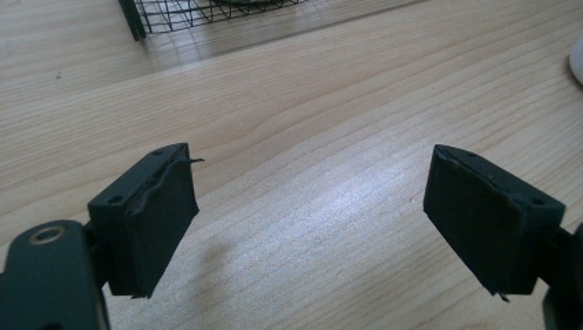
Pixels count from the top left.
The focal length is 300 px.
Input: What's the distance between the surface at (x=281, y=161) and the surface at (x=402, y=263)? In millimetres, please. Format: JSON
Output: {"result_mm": 72}
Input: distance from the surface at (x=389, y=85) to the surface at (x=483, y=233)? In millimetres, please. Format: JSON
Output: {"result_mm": 129}
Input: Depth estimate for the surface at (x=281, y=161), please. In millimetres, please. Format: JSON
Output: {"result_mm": 150}
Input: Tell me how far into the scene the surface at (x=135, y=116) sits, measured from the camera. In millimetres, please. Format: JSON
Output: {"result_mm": 159}
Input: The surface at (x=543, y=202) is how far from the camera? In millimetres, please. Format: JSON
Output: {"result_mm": 65}
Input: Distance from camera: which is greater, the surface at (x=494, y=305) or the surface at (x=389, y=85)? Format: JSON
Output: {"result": "surface at (x=389, y=85)"}
